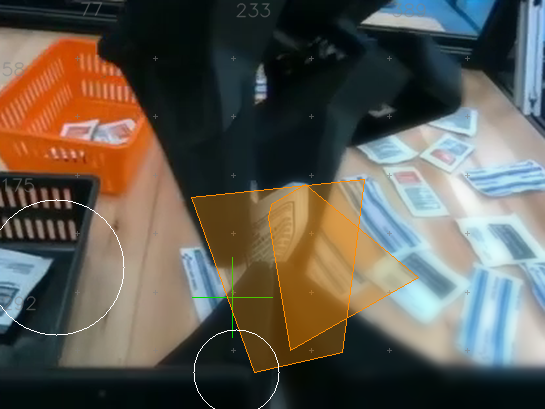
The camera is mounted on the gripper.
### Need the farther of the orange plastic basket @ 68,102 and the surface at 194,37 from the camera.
orange plastic basket @ 68,102

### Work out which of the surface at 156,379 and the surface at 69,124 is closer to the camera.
surface at 156,379

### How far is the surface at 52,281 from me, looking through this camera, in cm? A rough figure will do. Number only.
25

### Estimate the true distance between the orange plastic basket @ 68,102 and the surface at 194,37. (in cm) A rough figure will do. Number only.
34

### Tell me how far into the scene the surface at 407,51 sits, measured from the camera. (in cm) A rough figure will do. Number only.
17

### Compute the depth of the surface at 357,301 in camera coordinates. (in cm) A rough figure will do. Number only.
29

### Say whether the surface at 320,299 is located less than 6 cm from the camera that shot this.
No

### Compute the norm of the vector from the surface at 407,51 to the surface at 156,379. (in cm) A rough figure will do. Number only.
17

